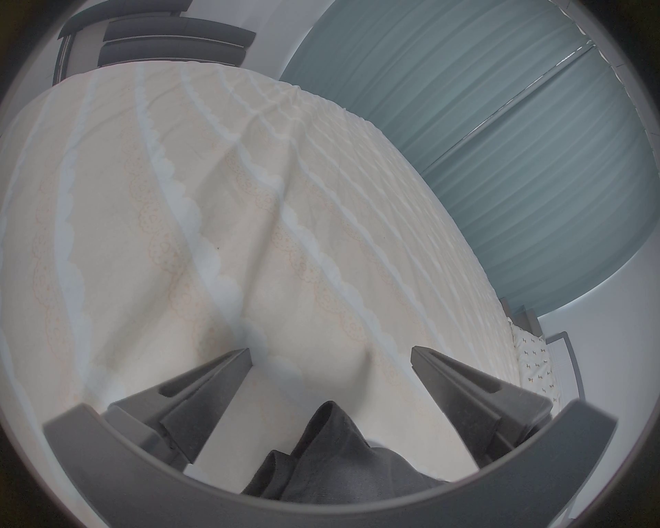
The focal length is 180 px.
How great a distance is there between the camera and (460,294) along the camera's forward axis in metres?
0.339

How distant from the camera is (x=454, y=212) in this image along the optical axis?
1.165m

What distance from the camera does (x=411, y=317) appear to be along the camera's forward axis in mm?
184

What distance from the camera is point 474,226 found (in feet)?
3.668

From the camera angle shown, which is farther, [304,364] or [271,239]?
[271,239]

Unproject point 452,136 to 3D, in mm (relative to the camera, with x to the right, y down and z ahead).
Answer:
(871, -904, 929)

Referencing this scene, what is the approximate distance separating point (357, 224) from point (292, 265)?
0.108 metres

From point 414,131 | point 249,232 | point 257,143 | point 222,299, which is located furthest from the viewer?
point 414,131

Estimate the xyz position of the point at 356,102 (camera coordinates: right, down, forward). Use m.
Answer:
(0.233, -1.352, 1.167)

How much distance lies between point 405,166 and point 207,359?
88.9 centimetres

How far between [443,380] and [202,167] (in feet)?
0.659

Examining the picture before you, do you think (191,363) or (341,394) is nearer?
(191,363)

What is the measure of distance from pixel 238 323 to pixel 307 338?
4.3 cm

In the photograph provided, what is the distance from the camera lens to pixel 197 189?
0.328 ft

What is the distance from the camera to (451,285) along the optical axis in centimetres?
32.2

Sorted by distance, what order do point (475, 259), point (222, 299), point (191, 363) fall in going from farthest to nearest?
point (475, 259), point (222, 299), point (191, 363)

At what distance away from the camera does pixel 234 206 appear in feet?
0.373

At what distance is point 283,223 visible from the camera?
13.6 cm

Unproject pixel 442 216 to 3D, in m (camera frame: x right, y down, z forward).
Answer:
(0.476, -0.198, 0.654)

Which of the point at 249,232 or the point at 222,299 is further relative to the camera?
the point at 249,232

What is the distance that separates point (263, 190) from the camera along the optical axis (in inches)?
5.30

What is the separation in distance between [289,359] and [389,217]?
252mm

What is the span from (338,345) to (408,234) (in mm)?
237
